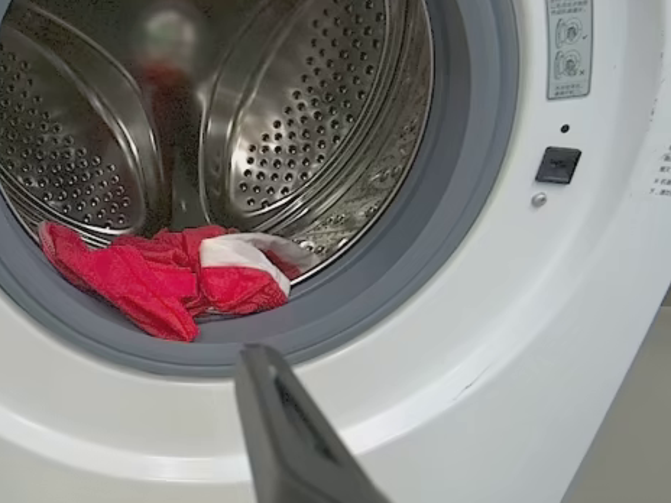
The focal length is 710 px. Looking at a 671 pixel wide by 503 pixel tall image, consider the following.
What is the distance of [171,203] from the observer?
76.5 centimetres

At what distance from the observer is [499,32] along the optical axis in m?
0.419

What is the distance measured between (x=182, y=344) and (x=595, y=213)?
0.262 metres

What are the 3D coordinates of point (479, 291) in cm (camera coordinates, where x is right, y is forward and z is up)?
(8.7, 49.8, -2.5)

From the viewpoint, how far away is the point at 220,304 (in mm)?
500

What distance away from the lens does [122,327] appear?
0.440 metres

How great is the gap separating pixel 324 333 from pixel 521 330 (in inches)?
4.84

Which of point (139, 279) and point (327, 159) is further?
point (327, 159)

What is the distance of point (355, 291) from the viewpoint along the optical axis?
1.585 ft

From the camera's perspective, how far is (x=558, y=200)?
0.481 metres

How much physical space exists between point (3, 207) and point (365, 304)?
23.4 cm

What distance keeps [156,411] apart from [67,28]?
0.395m

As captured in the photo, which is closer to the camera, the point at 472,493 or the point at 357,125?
the point at 472,493

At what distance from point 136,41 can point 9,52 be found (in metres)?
0.127

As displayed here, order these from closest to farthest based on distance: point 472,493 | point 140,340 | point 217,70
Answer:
point 140,340, point 472,493, point 217,70

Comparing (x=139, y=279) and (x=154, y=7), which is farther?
(x=154, y=7)

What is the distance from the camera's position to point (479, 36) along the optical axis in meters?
0.417

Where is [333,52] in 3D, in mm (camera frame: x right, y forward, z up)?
(-3, 745, 200)

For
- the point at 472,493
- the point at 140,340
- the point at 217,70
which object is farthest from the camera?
the point at 217,70

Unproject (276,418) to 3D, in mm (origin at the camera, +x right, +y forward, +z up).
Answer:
(-7, 87, -20)

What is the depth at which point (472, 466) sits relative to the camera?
54.0 cm

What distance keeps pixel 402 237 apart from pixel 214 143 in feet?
1.091

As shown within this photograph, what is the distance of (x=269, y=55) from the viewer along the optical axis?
2.383 feet
